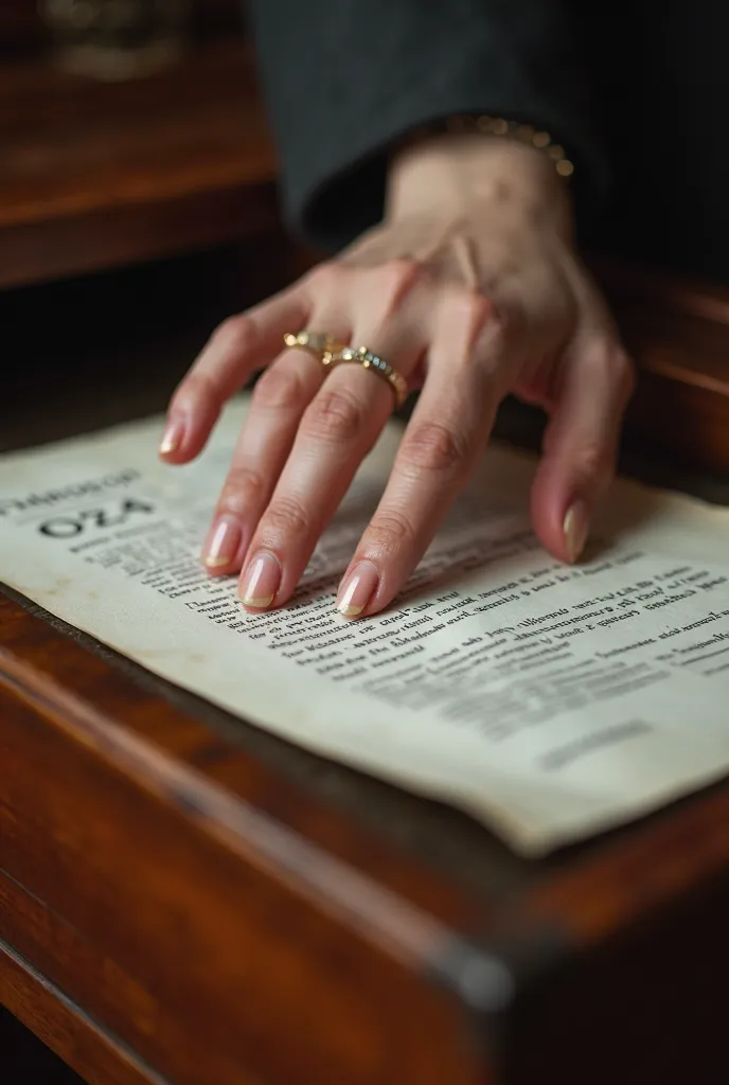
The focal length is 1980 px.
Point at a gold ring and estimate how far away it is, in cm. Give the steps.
Location: (374, 368)
Edge pixels: (339, 349), (407, 390)
Span in the image = √((407 − 339)² + (390 − 349)²) = 79 px
Physical span ≈ 2.0 cm
Depth = focal length × physical span / span in the image = 1980 × 2.0 / 79 = 50.1 cm
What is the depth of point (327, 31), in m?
0.617
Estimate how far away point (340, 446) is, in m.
0.483
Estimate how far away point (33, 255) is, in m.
0.593
